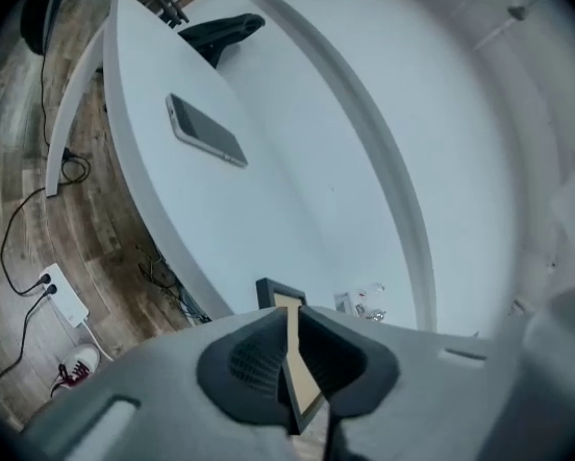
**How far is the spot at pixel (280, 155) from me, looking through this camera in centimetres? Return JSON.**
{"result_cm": 101.5}

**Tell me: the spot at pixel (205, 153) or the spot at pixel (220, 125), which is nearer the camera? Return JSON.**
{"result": "spot at pixel (205, 153)"}

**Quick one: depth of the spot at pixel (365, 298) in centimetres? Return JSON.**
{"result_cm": 116.6}

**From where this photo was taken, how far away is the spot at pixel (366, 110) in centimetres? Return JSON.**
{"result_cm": 83.1}

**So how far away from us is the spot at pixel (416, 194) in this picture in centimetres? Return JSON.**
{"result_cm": 79.9}

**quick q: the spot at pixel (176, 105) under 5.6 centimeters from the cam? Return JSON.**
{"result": false}

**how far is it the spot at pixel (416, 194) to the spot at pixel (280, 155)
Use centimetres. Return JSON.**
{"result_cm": 92.3}

